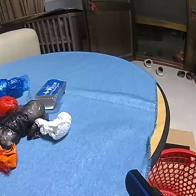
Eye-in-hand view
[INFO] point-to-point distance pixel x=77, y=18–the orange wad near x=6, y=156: 225 centimeters.
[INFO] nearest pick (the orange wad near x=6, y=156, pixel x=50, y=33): The orange wad near x=6, y=156.
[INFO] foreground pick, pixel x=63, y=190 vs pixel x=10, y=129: Pixel x=63, y=190.
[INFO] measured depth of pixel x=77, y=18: 206 centimeters.
